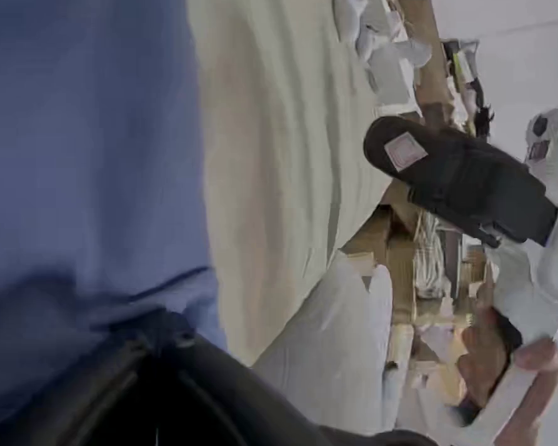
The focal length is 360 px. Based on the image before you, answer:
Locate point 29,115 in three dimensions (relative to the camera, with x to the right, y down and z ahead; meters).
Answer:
(-0.067, -0.029, 0.077)

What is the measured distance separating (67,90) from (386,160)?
176 millimetres

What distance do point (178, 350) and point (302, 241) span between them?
192 millimetres

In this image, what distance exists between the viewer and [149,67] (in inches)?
4.71

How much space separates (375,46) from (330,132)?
419mm

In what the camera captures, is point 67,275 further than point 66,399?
Yes

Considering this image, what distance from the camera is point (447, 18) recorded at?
2004mm

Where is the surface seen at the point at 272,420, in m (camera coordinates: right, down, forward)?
(0.001, 0.039, 0.066)

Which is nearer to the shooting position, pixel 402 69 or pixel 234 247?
pixel 234 247

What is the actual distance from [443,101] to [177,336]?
1.73 metres

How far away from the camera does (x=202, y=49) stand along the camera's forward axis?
0.16 meters

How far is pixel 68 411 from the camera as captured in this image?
5.9 centimetres

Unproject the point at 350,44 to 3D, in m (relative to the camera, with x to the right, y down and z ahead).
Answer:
(0.131, -0.276, 0.527)

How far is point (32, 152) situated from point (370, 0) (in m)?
0.75

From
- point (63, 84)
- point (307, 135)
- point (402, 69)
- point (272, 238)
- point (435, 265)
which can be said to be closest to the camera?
point (63, 84)

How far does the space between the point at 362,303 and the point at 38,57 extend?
1.147ft

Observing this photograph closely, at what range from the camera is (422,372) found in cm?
211.0

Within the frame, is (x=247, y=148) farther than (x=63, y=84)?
Yes

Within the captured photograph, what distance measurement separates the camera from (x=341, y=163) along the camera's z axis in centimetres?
36.2

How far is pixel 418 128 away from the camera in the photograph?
20.0 cm

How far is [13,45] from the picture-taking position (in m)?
0.07

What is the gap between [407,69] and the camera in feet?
2.38

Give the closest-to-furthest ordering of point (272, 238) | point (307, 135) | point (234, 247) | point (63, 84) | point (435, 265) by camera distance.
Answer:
1. point (63, 84)
2. point (234, 247)
3. point (272, 238)
4. point (307, 135)
5. point (435, 265)
